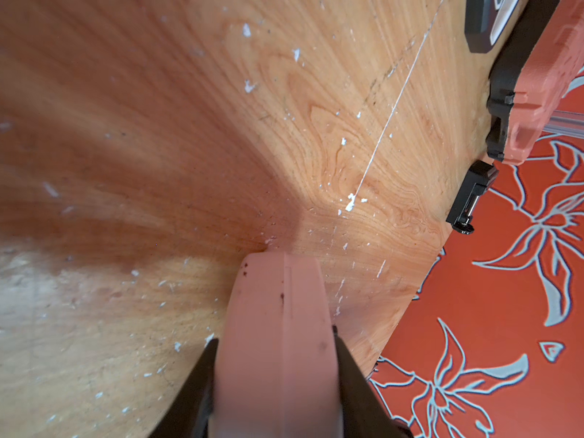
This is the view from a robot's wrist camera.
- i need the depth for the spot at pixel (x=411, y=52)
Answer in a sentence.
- It's 16.9 cm away.
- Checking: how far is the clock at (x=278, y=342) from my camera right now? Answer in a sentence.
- Its depth is about 8.4 cm.
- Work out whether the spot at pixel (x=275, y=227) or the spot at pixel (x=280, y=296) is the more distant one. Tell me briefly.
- Farther: the spot at pixel (x=275, y=227)
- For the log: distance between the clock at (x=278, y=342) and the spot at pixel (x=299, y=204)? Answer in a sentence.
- The distance is about 8.4 cm.
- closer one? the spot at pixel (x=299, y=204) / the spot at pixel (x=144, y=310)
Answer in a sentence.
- Pretty sure it's the spot at pixel (x=144, y=310).
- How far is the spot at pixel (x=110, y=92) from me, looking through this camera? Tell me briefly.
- Around 6.7 cm.
